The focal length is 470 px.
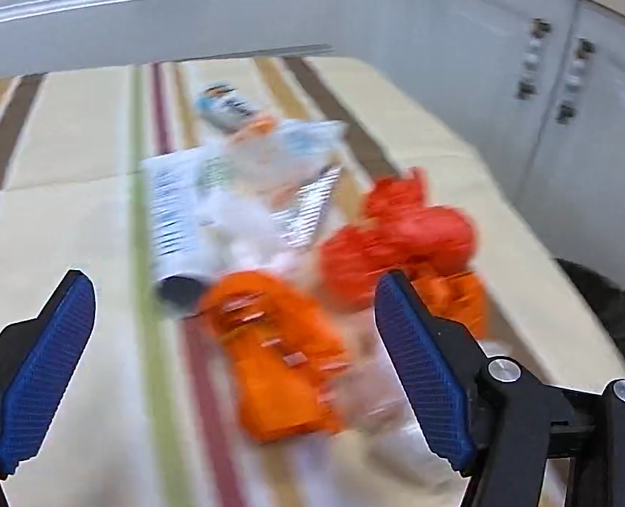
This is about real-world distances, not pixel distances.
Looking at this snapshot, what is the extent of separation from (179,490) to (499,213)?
0.259 m

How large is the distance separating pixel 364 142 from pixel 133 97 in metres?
0.210

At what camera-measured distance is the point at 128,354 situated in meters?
0.203

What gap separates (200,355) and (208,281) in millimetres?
35

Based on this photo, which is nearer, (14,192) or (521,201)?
(14,192)

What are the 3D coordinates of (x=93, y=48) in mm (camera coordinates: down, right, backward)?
(-299, -324, -589)

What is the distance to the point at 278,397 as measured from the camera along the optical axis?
14.8cm

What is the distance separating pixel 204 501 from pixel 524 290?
0.667 feet

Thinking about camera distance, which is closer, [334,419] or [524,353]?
[334,419]

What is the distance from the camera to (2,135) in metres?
0.314

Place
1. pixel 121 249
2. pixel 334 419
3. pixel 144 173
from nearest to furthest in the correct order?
pixel 334 419, pixel 121 249, pixel 144 173

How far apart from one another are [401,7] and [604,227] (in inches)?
20.54

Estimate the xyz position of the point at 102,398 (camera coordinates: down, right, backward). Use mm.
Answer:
(68, -88, -184)

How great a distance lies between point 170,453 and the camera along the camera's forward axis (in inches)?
6.82

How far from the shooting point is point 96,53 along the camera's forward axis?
23.49 inches

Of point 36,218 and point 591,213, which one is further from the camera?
point 591,213

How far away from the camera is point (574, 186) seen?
0.567 meters

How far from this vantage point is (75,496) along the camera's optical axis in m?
0.150

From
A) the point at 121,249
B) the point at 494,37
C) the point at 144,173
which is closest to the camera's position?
the point at 121,249

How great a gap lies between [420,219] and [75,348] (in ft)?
0.573

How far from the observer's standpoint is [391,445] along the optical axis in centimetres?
16.4

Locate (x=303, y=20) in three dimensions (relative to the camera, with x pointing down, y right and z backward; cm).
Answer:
(-39.7, -0.6, -73.1)

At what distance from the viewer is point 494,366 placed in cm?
8.5
